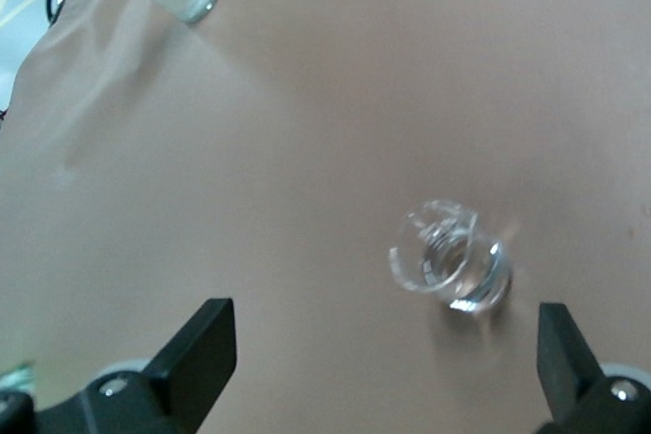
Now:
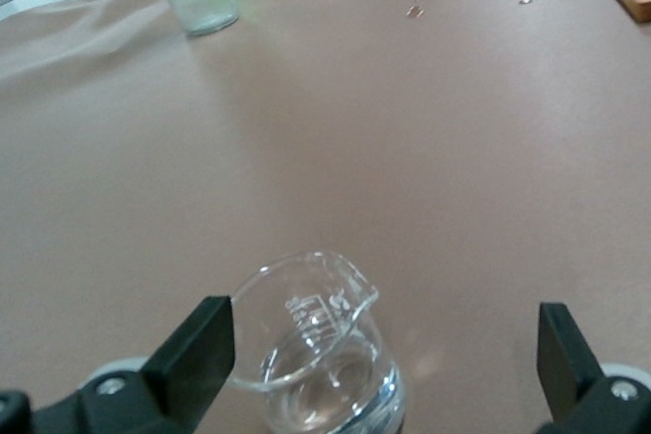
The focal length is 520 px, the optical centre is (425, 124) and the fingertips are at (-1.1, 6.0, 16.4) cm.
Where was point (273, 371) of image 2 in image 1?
[434, 274]
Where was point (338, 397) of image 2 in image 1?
[469, 269]
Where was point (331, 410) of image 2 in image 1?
[472, 276]
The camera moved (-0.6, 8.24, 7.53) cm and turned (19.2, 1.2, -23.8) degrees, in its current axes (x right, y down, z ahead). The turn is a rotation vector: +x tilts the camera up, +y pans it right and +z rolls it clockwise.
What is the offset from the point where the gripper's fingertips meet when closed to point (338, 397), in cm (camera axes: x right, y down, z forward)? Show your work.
In image 1: (469, 269)
Lens distortion: small
With the camera's turn undone = (469, 269) rotated by (-19.2, -1.2, 23.8) degrees = (352, 484)
Parallax in y = 484 - 397 = 87 px
Pixels from centre = 484 - 124 = 360 px
Depth = (focal length * move down - pixels from centre * move ahead) / parallax = (520 * 8.24 - 360 * 7.53) / 87 = (4284.8 - 2710.8) / 87 = 1574 / 87 = 18.1 cm
Right of the camera = (x - centre x) * depth / focal length = (338 - 425) * 18.1 / 520 = -3.0 cm
Down from the camera = (y - centre y) * depth / focal length = (397 - 124) * 18.1 / 520 = 9.5 cm
Offset = (right, down, depth) - fingertips = (-3.0, 9.5, 18.1) - (-1.1, 6.0, 16.4) = (-1.9, 3.5, 1.7) cm
Between the fingers? no
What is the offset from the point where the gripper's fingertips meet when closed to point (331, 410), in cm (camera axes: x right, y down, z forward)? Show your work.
In image 1: (472, 276)
Lens distortion: small
With the camera's turn undone = (472, 276) rotated by (-19.2, -1.2, 23.8) degrees = (351, 495)
Parallax in y = 495 - 410 = 85 px
Pixels from centre = 495 - 124 = 371 px
Depth = (focal length * move down - pixels from centre * move ahead) / parallax = (520 * 8.24 - 371 * 7.53) / 85 = (4284.8 - 2793.63) / 85 = 1491.17 / 85 = 17.5 cm
Right of the camera = (x - centre x) * depth / focal length = (331 - 425) * 17.5 / 520 = -3.2 cm
Down from the camera = (y - centre y) * depth / focal length = (410 - 124) * 17.5 / 520 = 9.6 cm
Offset = (right, down, depth) - fingertips = (-3.2, 9.6, 17.5) - (-1.1, 6.0, 16.4) = (-2.1, 3.6, 1.1) cm
Between the fingers? no
